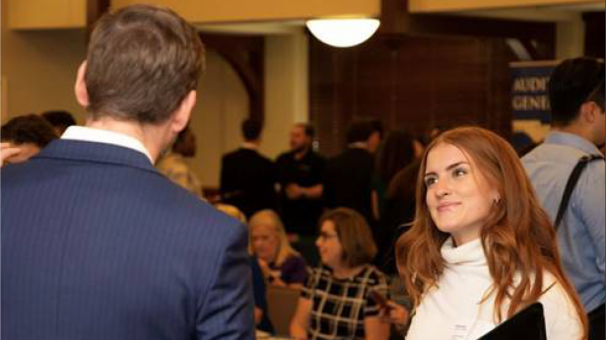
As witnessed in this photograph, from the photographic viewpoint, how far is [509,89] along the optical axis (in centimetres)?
1382

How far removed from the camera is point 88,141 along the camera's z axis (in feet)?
7.35

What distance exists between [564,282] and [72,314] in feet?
4.84

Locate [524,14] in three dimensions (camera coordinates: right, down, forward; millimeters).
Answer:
(1721, -1209, 11702)

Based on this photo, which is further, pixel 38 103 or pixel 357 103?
pixel 357 103

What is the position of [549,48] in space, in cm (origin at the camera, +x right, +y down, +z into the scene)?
(211, -104, 1290)

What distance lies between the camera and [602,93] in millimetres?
4860

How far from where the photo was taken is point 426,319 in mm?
3370

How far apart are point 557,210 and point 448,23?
5.08 m

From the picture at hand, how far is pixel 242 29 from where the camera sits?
1410cm

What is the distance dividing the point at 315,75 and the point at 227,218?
13.5 m

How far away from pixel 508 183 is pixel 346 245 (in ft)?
10.2

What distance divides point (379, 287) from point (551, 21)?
6.79m

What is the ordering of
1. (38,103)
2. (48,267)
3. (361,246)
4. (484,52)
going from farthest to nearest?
(484,52) → (38,103) → (361,246) → (48,267)

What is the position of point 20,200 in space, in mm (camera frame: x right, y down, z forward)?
(-418, 45, 2229)

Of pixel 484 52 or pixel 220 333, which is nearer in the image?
pixel 220 333

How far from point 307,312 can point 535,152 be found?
2.10 m

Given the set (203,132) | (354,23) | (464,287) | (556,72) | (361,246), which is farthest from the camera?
(203,132)

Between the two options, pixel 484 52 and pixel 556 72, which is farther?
pixel 484 52

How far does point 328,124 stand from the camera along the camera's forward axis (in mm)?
15581

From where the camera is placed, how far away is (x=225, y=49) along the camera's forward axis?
48.5ft

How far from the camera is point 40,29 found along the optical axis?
10839 millimetres

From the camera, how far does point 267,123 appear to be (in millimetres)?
15731
